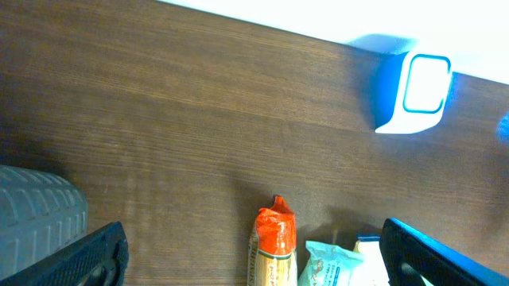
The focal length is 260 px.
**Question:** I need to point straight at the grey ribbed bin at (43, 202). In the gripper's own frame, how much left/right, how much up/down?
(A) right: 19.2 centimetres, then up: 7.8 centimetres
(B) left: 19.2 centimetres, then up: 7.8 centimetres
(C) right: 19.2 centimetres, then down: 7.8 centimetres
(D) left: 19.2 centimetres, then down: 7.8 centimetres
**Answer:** D

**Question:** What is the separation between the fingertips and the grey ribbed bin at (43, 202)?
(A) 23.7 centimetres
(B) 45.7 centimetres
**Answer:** A

